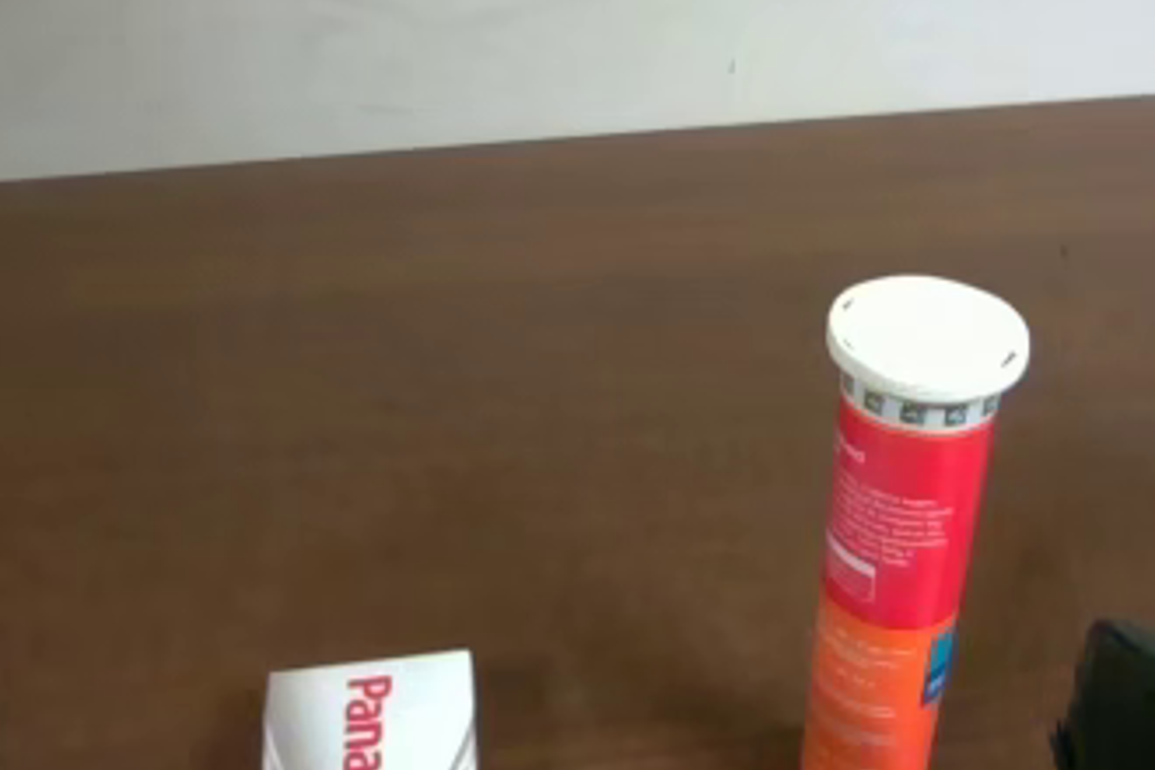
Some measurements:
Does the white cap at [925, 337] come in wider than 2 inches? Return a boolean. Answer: False
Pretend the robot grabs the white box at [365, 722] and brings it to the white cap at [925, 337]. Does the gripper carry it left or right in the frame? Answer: Right
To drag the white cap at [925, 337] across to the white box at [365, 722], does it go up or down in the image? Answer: Down
